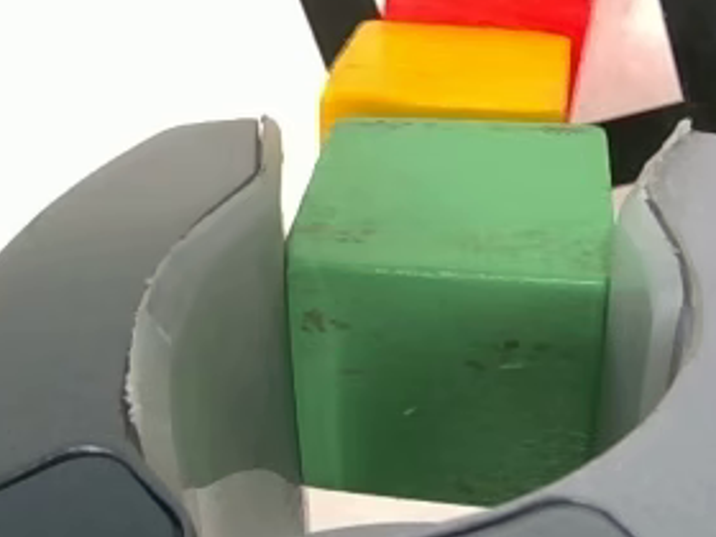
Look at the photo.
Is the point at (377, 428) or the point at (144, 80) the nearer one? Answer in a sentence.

Checking the point at (377, 428) against the point at (144, 80), the one with less depth is the point at (377, 428).

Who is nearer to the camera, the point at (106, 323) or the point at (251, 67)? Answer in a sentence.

Between the point at (106, 323) and the point at (251, 67), the one closer to the camera is the point at (106, 323).

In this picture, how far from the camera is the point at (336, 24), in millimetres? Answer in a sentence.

The depth of the point at (336, 24) is 242 mm.

